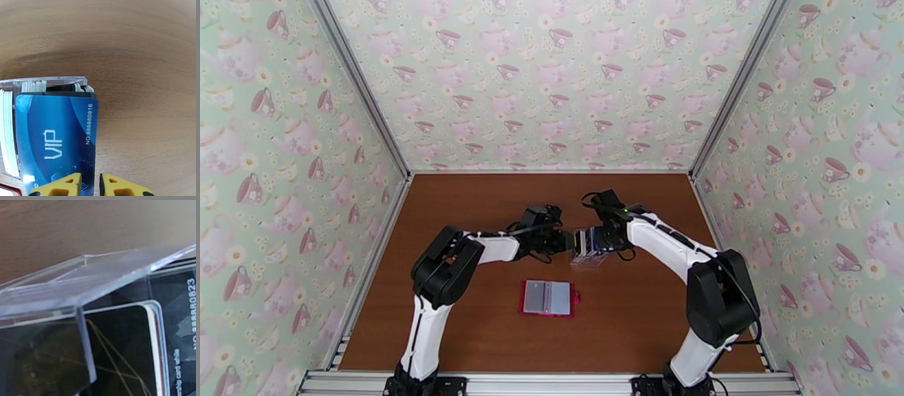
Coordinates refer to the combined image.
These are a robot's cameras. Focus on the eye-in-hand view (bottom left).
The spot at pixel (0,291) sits 0.110 m from the camera.
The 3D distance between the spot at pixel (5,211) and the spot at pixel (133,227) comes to 0.118 m.
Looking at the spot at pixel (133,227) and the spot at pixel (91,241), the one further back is the spot at pixel (133,227).
